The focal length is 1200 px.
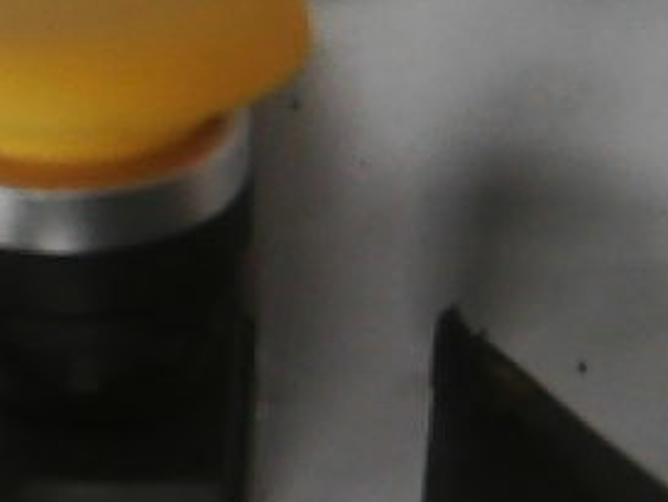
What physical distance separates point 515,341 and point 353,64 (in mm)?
36

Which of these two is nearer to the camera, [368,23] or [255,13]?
[255,13]

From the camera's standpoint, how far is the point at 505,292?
0.136 m

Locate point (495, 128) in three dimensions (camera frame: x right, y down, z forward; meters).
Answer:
(0.017, -0.013, 0.128)

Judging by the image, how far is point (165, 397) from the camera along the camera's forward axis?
4.13 inches

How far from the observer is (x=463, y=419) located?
10.7cm

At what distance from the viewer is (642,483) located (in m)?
0.093

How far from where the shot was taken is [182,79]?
87mm

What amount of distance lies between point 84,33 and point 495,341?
6.7cm

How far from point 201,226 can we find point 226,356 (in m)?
0.021

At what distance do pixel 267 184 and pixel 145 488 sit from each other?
0.131 feet

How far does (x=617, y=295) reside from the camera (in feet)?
0.446

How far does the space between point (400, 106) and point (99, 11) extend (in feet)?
0.144

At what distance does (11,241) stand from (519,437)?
42mm

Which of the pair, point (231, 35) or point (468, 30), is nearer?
point (231, 35)

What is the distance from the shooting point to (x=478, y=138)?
12.8 centimetres

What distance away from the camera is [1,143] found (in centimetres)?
8.9

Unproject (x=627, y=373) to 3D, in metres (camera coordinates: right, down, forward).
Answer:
(0.031, 0.013, 0.140)

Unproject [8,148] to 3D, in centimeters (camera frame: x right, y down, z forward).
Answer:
(-2.5, -0.8, 9.0)

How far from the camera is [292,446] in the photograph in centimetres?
14.3

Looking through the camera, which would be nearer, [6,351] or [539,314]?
[6,351]
